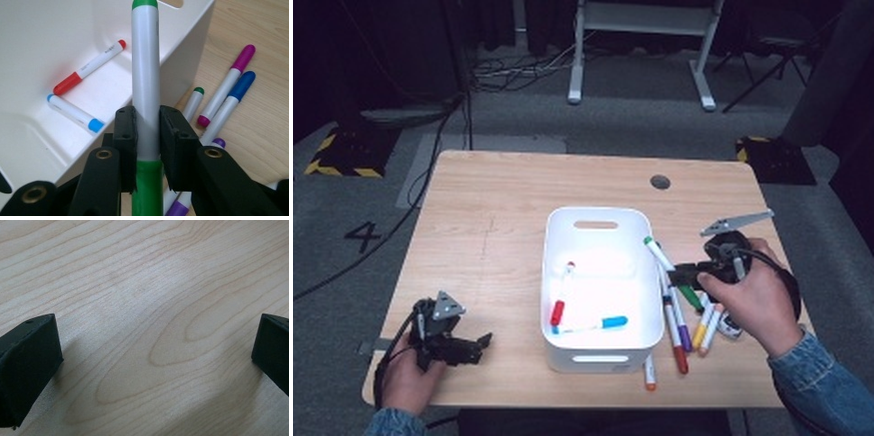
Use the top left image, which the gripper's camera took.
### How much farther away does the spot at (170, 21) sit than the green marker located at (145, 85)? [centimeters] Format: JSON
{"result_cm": 14.6}

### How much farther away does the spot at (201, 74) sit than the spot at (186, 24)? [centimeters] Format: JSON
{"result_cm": 6.0}

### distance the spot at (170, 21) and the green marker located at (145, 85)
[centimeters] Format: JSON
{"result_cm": 17.6}

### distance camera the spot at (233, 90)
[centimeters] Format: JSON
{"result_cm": 26.0}

